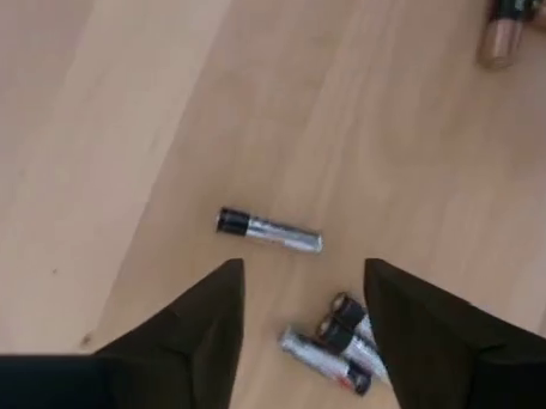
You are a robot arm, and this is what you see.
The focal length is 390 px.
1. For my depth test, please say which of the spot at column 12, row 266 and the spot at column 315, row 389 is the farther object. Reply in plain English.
Of the spot at column 12, row 266 and the spot at column 315, row 389, the one with the larger depth is the spot at column 315, row 389.
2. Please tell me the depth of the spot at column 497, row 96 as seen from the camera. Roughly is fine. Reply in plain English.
The camera is separated from the spot at column 497, row 96 by 0.17 m.
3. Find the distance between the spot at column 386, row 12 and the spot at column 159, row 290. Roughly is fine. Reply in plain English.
In the real scene, the spot at column 386, row 12 and the spot at column 159, row 290 are separated by 0.15 m, point to point.
